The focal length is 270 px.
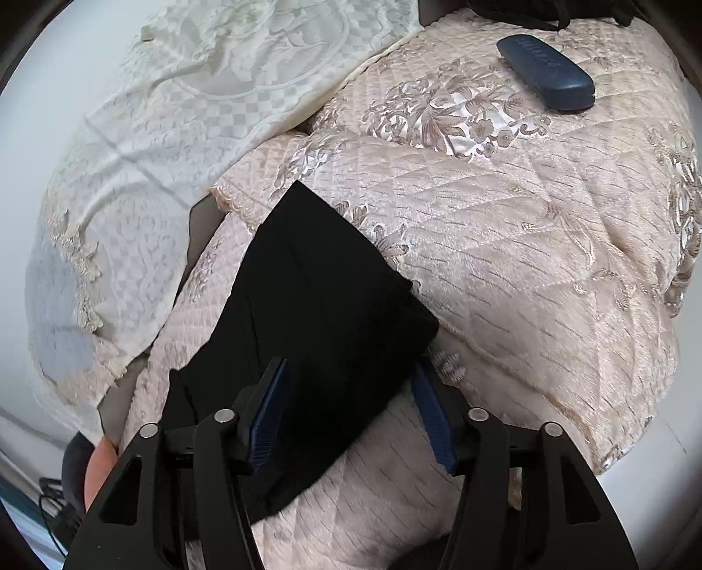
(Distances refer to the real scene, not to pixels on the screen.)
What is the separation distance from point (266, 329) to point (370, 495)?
0.125 metres

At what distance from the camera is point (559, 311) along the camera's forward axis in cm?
9.3

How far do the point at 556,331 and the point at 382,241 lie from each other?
116 mm

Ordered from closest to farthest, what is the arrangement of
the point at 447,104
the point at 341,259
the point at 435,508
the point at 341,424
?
1. the point at 435,508
2. the point at 341,424
3. the point at 341,259
4. the point at 447,104

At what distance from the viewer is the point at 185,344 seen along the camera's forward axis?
0.370 m

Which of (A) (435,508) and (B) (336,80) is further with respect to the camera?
(B) (336,80)

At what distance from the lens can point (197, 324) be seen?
358mm

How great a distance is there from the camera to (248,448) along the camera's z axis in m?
0.064

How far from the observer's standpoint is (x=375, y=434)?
4.95 inches

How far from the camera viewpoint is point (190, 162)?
1.370 ft

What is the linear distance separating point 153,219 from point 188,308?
0.218 metres

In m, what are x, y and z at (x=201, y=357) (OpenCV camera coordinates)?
(-0.167, 0.071, 0.269)

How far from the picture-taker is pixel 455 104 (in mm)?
205

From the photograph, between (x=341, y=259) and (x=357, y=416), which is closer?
(x=357, y=416)

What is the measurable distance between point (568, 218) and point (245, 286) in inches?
9.54

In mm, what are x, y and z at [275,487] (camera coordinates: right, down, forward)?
(-44, 115, 127)

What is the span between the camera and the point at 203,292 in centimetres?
39.1

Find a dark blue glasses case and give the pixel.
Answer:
(546, 72)
